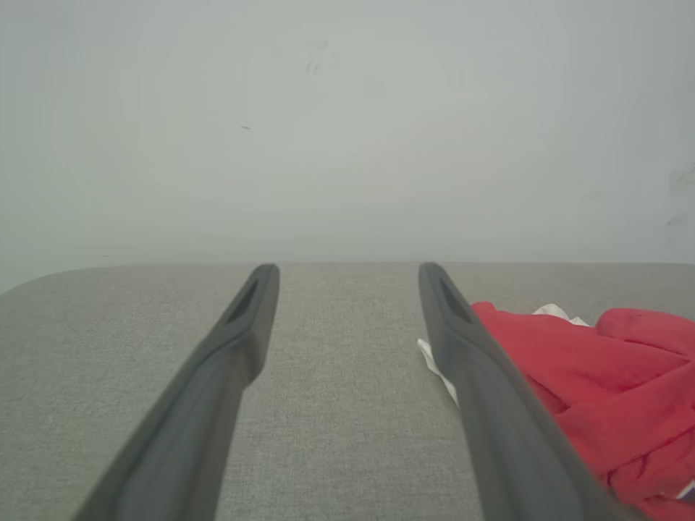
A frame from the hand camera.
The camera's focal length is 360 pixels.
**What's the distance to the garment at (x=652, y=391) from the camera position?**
About 19.7cm from the camera.

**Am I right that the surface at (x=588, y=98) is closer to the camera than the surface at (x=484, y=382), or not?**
nope

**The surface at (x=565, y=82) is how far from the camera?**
Approximately 55.4cm.

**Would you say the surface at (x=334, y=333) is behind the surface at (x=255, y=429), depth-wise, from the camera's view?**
yep

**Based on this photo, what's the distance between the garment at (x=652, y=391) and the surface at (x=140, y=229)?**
About 70.2cm, straight-line.

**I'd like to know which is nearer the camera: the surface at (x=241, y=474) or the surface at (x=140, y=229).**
The nearer one is the surface at (x=241, y=474).

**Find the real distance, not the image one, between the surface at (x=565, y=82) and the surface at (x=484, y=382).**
Roughly 67.2cm.

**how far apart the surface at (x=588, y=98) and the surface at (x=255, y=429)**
approx 69.4cm

